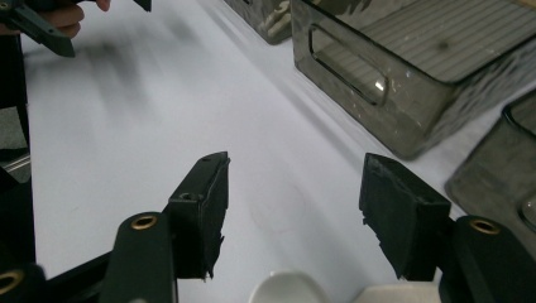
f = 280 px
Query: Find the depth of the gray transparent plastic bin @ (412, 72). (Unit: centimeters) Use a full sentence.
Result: The camera is separated from the gray transparent plastic bin @ (412, 72) by 15.2 cm.
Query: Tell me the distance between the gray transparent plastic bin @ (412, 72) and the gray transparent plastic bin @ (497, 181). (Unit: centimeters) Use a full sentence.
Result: The distance from the gray transparent plastic bin @ (412, 72) to the gray transparent plastic bin @ (497, 181) is 7.3 cm.
